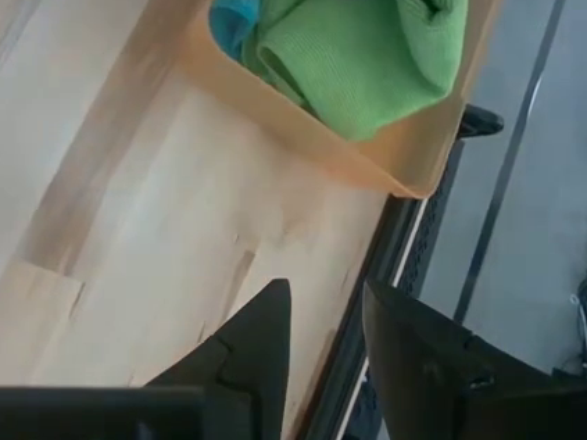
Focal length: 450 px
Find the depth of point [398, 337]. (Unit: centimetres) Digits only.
8.0
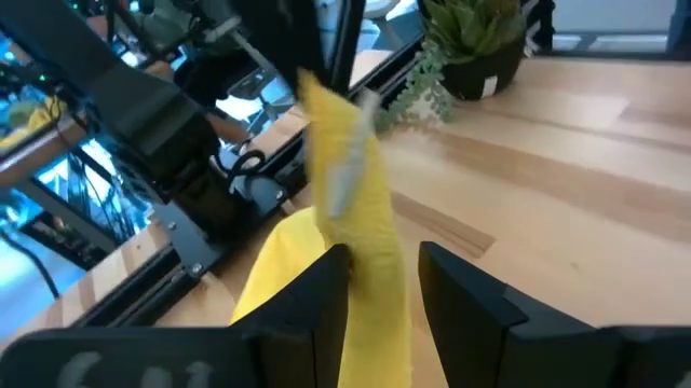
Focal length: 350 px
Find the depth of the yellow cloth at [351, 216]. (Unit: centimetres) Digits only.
10.5
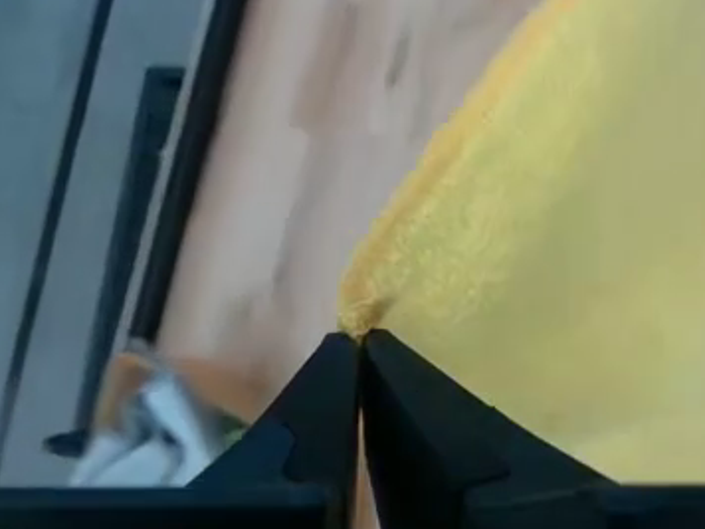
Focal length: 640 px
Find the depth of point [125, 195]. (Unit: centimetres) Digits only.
91.3
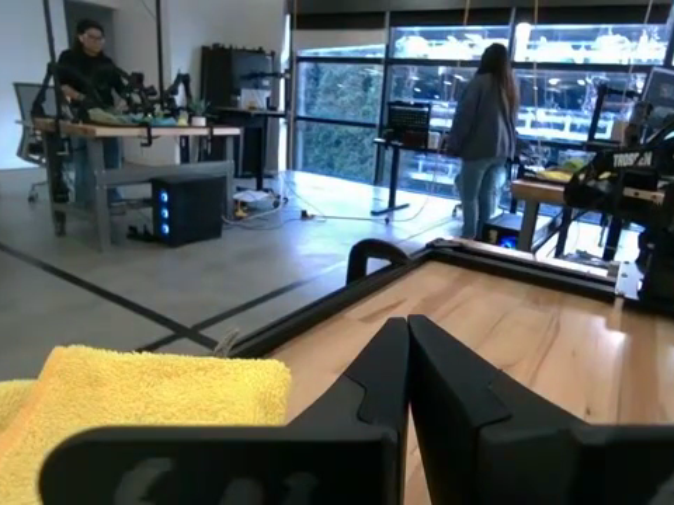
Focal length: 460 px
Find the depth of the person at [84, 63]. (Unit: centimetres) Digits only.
327.3
